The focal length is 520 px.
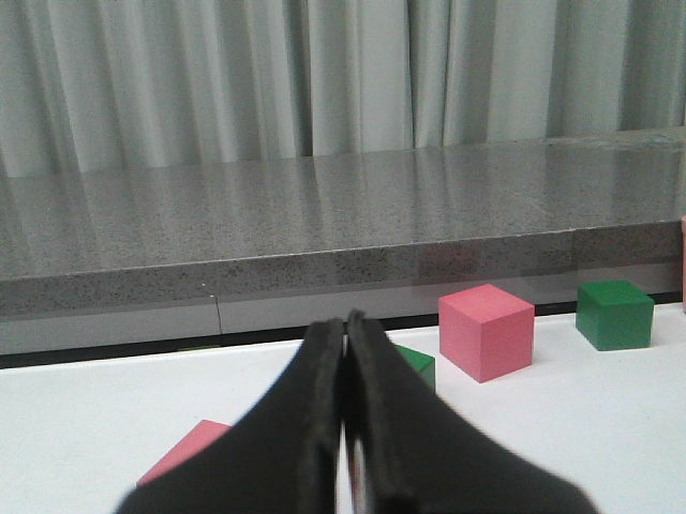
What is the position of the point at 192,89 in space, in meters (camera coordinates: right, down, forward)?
(-0.319, -0.304, 1.114)

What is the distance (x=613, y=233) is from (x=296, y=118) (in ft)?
2.412

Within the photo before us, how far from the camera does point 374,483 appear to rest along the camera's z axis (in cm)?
6.3

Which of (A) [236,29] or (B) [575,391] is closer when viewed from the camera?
(B) [575,391]

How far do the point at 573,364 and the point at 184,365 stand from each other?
37.0cm

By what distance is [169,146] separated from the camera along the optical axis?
1.120 meters

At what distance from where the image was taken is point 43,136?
112.4 cm

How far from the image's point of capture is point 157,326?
1.820ft

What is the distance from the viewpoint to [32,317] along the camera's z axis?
537mm

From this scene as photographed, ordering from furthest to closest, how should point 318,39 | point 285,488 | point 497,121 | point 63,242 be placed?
point 497,121 > point 318,39 > point 63,242 > point 285,488

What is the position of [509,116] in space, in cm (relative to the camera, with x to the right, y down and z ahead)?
(36.9, -26.1, 117.5)

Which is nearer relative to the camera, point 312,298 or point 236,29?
point 312,298

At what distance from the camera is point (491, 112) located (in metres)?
1.186

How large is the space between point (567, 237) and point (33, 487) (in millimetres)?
513

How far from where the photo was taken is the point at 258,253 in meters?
0.538

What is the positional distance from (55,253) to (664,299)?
67.5cm

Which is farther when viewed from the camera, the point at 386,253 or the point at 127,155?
the point at 127,155

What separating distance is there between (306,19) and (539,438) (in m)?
0.924

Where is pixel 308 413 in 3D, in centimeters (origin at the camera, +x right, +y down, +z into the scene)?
(-0.5, 2.7, 7.8)

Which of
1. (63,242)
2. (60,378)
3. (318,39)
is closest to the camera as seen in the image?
(60,378)

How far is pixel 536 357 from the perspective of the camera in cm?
49.6

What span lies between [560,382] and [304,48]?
0.862m

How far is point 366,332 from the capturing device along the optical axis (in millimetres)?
113
